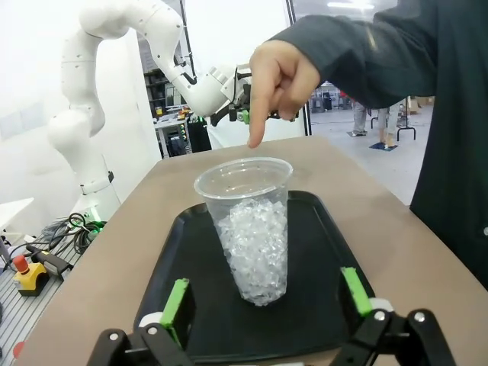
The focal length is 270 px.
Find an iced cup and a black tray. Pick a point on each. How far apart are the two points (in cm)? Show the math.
Iced cup: pixel (252, 213), depth ~ 22.8 cm
Black tray: pixel (232, 331), depth ~ 26.1 cm
Gap in the image plane ~ 13.0 cm
Depth gap = 26.1 - 22.8 = 3.3 cm
Distance = sqrt(gap in the image plane**2 + depth gap**2) = sqrt(13.0**2 + 3.3**2) = 13.4 cm
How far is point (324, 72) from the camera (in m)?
0.262
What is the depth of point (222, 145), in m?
2.282
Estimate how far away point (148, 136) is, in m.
1.768
